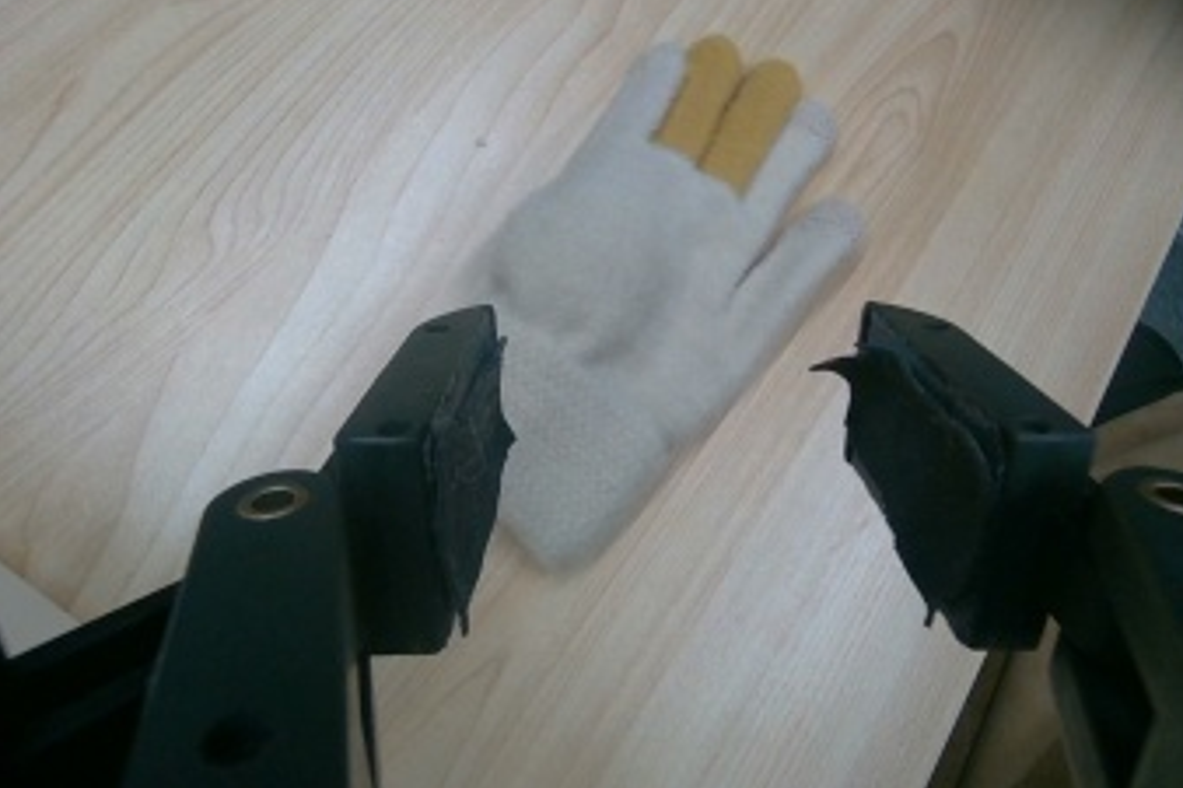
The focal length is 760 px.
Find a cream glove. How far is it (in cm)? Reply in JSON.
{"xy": [635, 274], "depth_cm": 23.8}
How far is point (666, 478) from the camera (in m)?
0.24
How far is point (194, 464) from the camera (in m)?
0.22
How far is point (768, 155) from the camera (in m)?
0.27
